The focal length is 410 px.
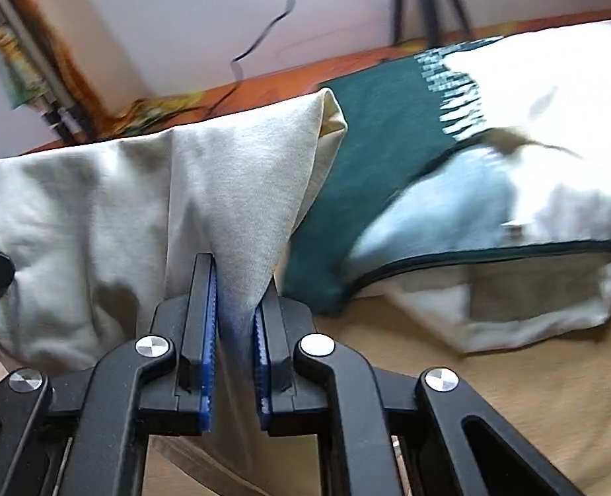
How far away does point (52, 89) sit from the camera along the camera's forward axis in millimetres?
442

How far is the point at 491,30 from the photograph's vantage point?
0.40 meters

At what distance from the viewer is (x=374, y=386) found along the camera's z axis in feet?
0.24

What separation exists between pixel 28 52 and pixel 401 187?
1.596 feet

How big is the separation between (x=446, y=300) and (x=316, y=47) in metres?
0.36

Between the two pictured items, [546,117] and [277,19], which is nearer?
[546,117]

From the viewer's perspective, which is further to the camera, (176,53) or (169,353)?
(176,53)

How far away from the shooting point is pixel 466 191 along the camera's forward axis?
22.9 cm

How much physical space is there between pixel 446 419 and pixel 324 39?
1.535ft

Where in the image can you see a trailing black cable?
(289,4)

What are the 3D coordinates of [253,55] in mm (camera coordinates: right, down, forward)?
(-61, -241, 464)

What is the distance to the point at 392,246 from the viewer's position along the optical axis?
9.29 inches

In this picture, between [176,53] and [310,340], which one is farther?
[176,53]

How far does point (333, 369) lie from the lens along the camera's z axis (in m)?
0.07

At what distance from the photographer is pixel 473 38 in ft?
1.29

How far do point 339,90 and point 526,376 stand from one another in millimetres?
261

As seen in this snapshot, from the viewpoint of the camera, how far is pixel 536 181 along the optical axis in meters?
0.22

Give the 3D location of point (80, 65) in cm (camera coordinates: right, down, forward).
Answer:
(-31.7, -25.4, 46.6)
